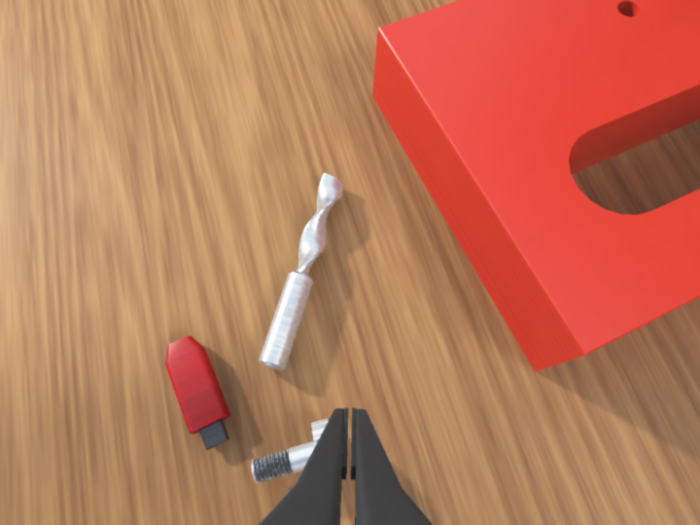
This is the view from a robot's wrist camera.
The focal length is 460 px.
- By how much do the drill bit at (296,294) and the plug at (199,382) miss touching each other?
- About 1.6 centimeters.
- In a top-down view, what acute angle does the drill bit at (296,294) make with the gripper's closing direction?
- About 76°.
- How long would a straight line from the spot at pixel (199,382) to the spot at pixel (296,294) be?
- About 4.5 centimeters.
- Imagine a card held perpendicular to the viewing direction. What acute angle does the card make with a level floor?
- About 21°.
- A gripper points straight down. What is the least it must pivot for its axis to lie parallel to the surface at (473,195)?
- About 0°.
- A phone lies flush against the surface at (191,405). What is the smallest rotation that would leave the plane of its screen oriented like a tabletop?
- About 1°.
